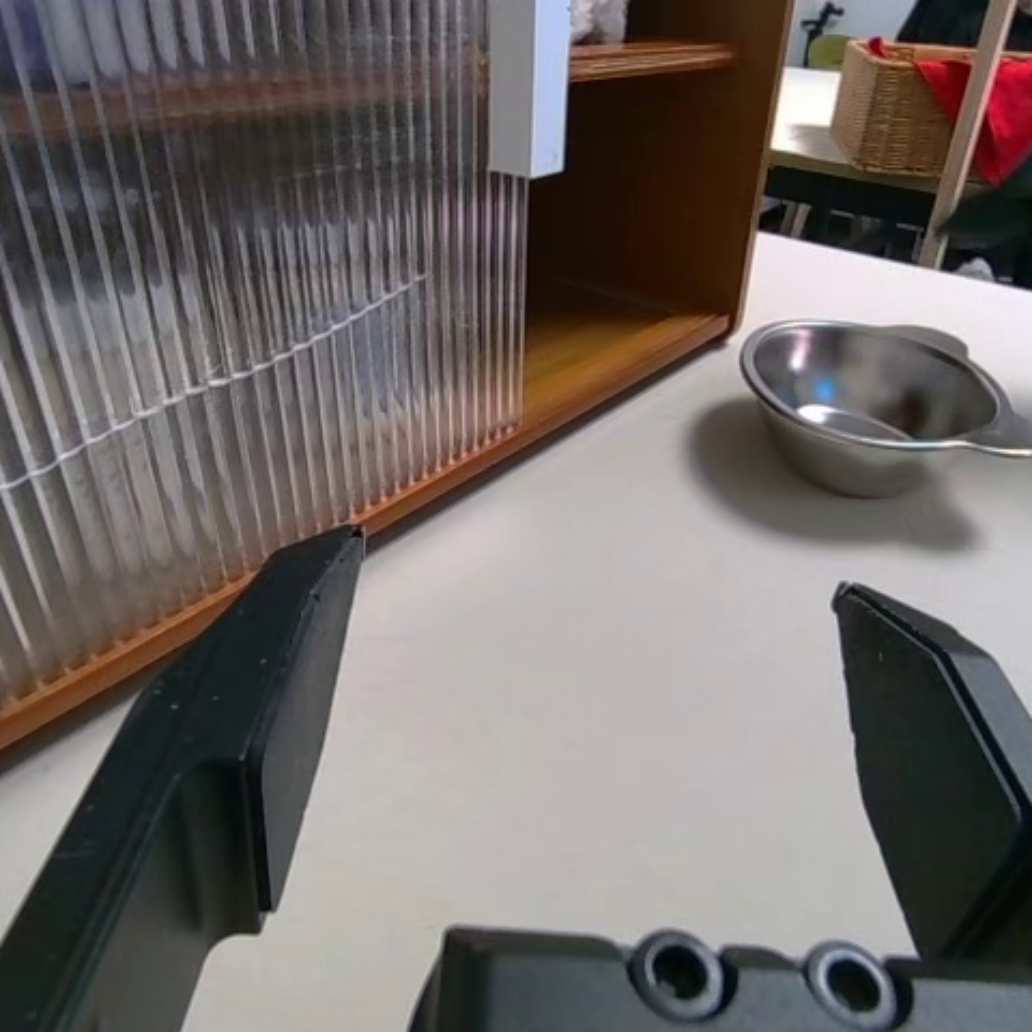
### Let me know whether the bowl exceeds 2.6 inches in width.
yes

